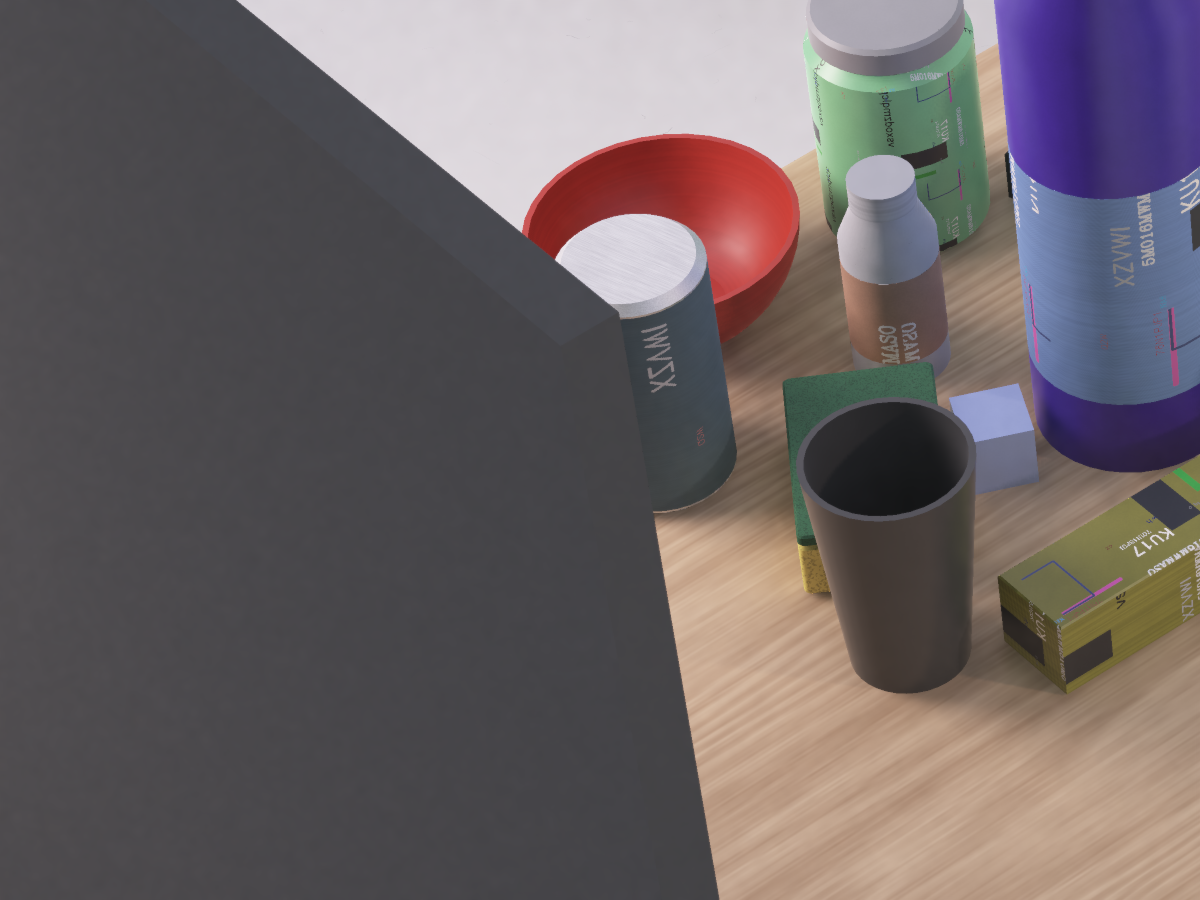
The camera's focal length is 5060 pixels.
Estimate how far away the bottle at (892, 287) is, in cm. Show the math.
Real size ~ 9.7 cm
Edges: (877, 155), (902, 364)
Size in the image = sqrt((902 - 877)**2 + (364 - 155)**2) = 210 px
Distance = focal length * real size / size in the image = 5060 * 9.7 / 210 = 233.7 cm
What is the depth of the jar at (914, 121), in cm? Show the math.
Real size ~ 7.5 cm
Edges: (814, 132), (981, 115)
Size in the image = sqrt((981 - 814)**2 + (132 - 115)**2) = 168 px
Distance = focal length * real size / size in the image = 5060 * 7.5 / 168 = 225.9 cm
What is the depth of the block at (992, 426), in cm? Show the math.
Real size ~ 4.3 cm
Edges: (985, 390), (1006, 488)
Size in the image = sqrt((1006 - 985)**2 + (488 - 390)**2) = 100 px
Distance = focal length * real size / size in the image = 5060 * 4.3 / 100 = 217.6 cm
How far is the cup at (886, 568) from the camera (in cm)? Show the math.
Real size ~ 12.5 cm
Edges: (886, 397), (886, 691)
Size in the image = 691 - 397 = 294 px
Distance = focal length * real size / size in the image = 5060 * 12.5 / 294 = 215.1 cm
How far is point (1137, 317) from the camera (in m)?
2.119
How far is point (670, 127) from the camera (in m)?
3.385
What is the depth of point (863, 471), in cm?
208.8
